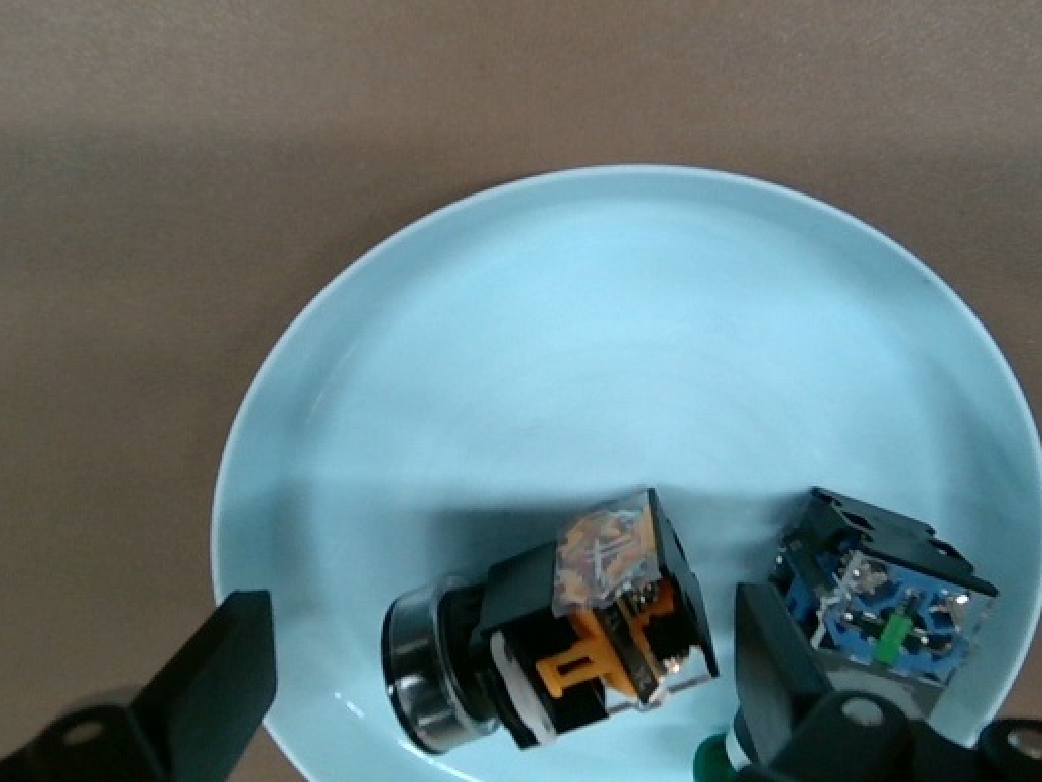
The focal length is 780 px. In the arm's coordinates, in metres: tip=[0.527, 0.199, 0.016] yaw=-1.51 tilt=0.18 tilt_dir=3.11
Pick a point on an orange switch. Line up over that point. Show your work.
Orange switch: pixel (563, 631)
Where the gripper would land: (509, 602)
Gap right in the image: about 0.011 m
Gap up in the image: about -0.002 m
Image right, in the arm's axes = (cos(yaw), sin(yaw)) = (cos(-1.51), sin(-1.51)) = (0.061, -0.998)
Image up, in the arm's axes = (-sin(yaw), cos(yaw)) = (0.998, 0.061)
Move = gap right * image right + gap up * image up = 0.011 * (0.061, -0.998) + (-0.002) * (0.998, 0.061) = (-0.001, -0.011) m
Target = tip + move = (0.527, 0.199) + (-0.001, -0.011) = (0.526, 0.188) m
Length of the move = sqrt((-0.001)^2 + (-0.011)^2) = 0.011 m
Lined up before moving (within 0.02 m)? 0.011 < 0.02, so yes
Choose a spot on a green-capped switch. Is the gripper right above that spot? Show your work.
Green-capped switch: pixel (875, 589)
Where the gripper would land: (509, 602)
Gap right in the image: about 0.076 m
Gap up in the image: about 0.001 m
Image right, in the arm's axes = (cos(yaw), sin(yaw)) = (cos(-1.51), sin(-1.51)) = (0.061, -0.998)
Image up, in the arm's axes = (-sin(yaw), cos(yaw)) = (0.998, 0.061)
Move = gap right * image right + gap up * image up = 0.076 * (0.061, -0.998) + 0.001 * (0.998, 0.061) = (0.006, -0.076) m
Target = tip + move = (0.527, 0.199) + (0.006, -0.076) = (0.533, 0.123) m
Length of the move = sqrt(0.006^2 + (-0.076)^2) = 0.076 m
Lined up (within 0.02 m)? 0.076 >= 0.02, so no
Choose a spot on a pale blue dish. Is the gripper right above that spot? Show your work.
Pale blue dish: pixel (573, 321)
Where the gripper would land: (509, 602)
Gap right in the image: about 0.014 m
Gap up in the image: about 0.053 m
Image right, in the arm's axes = (cos(yaw), sin(yaw)) = (cos(-1.51), sin(-1.51)) = (0.061, -0.998)
Image up, in the arm's axes = (-sin(yaw), cos(yaw)) = (0.998, 0.061)
Move = gap right * image right + gap up * image up = 0.014 * (0.061, -0.998) + 0.053 * (0.998, 0.061) = (0.054, -0.011) m
Target = tip + move = (0.527, 0.199) + (0.054, -0.011) = (0.581, 0.188) m
Length of the move = sqrt(0.054^2 + (-0.011)^2) = 0.055 m
Lined up (within 0.02 m)? 0.055 >= 0.02, so no
